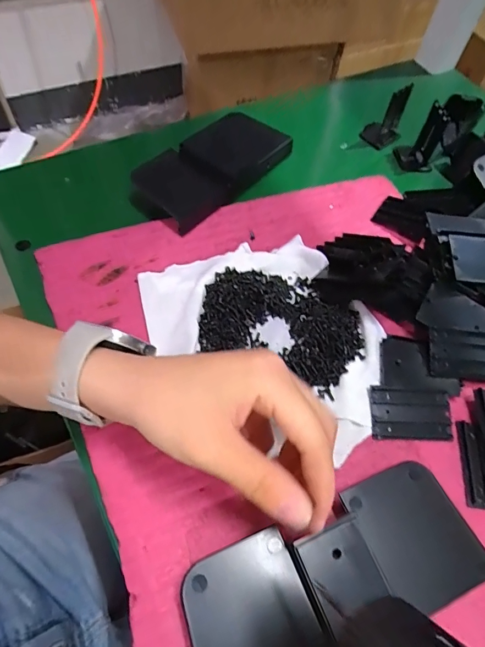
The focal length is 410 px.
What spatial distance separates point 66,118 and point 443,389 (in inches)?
61.74

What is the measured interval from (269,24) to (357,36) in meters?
0.308

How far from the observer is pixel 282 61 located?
44.27 inches

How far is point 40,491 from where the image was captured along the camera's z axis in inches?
17.99

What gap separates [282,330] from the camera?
309mm

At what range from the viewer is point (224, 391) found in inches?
7.89

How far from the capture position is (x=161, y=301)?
0.313m

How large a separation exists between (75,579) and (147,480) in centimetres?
21.5

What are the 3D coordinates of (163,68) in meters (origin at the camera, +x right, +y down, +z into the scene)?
(-0.265, -0.855, 1.392)

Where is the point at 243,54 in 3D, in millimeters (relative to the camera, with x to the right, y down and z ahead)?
(3, -673, 1040)

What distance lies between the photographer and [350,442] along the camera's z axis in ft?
0.893

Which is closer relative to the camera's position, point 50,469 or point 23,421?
point 50,469

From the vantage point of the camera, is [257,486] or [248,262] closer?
[257,486]

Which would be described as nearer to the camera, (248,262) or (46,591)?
(248,262)

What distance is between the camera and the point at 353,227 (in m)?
0.375

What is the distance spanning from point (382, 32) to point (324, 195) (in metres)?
1.183

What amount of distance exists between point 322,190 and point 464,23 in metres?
0.303

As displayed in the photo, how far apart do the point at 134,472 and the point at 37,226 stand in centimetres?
29.6

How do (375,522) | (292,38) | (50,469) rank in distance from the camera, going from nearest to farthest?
1. (375,522)
2. (50,469)
3. (292,38)

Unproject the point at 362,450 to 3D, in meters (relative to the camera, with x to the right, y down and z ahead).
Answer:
(0.078, 0.083, 0.271)

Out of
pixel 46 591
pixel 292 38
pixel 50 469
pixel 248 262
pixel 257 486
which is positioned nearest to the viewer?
pixel 257 486

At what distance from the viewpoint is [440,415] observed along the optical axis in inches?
11.07

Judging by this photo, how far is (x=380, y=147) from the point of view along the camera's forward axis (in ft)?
1.452
